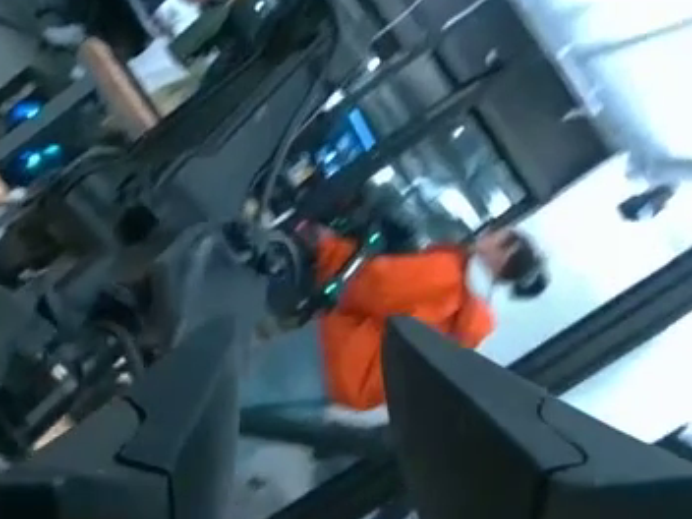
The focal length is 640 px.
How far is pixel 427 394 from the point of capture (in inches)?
3.47

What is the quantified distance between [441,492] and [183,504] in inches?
1.44

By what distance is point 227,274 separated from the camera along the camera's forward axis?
326 millimetres

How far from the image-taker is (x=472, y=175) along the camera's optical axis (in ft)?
12.216

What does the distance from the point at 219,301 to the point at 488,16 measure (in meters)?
4.072

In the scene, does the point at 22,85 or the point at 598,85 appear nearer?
the point at 22,85

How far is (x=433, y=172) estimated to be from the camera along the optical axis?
3.707 m

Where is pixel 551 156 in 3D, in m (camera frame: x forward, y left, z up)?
(3.856, -1.170, 0.603)

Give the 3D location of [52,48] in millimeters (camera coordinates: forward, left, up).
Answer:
(4204, 2074, 1497)

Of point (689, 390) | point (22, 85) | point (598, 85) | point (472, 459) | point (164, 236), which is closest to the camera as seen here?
point (472, 459)

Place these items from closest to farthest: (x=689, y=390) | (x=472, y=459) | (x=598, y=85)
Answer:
1. (x=472, y=459)
2. (x=689, y=390)
3. (x=598, y=85)

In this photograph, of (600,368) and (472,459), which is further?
(600,368)

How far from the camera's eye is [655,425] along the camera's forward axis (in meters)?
3.361

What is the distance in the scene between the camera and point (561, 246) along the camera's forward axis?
3.892m

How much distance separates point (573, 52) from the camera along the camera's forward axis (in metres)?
3.861

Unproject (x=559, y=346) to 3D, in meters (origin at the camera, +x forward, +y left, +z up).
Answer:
(0.587, -0.182, -0.075)

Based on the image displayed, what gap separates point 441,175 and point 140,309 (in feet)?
11.531

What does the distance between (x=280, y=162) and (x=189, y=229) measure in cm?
10.0

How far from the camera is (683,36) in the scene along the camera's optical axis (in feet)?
10.125

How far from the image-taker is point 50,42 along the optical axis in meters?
4.235

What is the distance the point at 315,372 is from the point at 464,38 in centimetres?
274.5

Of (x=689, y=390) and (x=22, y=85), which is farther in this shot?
(x=689, y=390)

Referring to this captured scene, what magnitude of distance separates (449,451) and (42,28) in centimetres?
498.1
